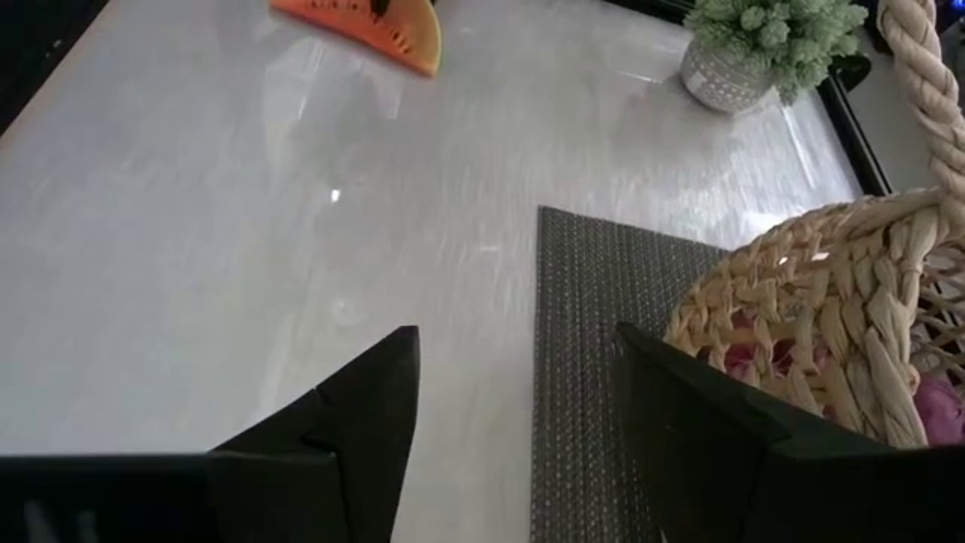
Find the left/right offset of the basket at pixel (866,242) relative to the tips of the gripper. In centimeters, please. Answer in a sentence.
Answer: The horizontal offset in the image from the tool tip to the basket at pixel (866,242) is 12.7 centimeters right.
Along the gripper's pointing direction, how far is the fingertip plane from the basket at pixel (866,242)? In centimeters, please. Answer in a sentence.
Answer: The approach-axis offset between the TCP and the basket at pixel (866,242) is 7.1 centimeters.
